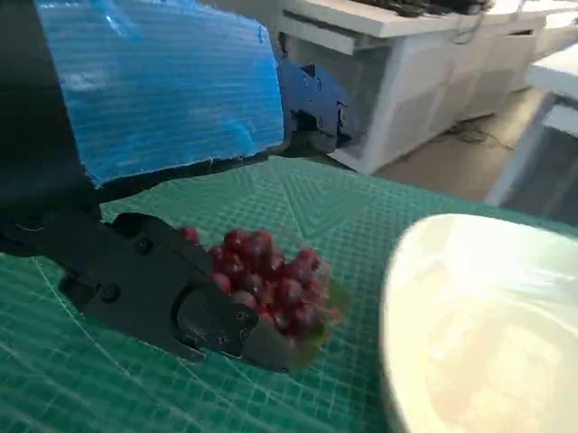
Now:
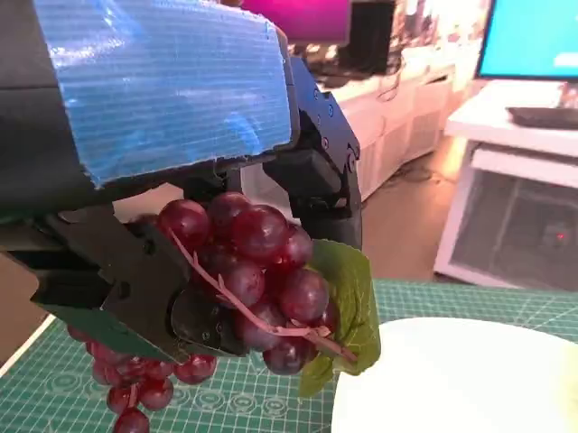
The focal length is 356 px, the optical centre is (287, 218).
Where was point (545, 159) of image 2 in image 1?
out of view
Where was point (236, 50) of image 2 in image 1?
moved
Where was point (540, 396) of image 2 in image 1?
out of view
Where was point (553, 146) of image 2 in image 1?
out of view
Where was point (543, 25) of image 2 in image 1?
out of view
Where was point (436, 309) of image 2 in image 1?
hidden
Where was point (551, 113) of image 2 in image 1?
out of view
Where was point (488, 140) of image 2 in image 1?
[571, 97]
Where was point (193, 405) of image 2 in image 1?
hidden
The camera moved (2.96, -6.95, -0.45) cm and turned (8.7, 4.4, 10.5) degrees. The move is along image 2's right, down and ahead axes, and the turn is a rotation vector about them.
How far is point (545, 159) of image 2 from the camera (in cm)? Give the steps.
Same point in image 1: out of view, so can't triangulate
Depth by eye ≈ 102.1 cm
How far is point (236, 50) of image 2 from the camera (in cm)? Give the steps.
Same point in image 1: it moved, so can't triangulate
Depth by eye ≈ 6.8 cm
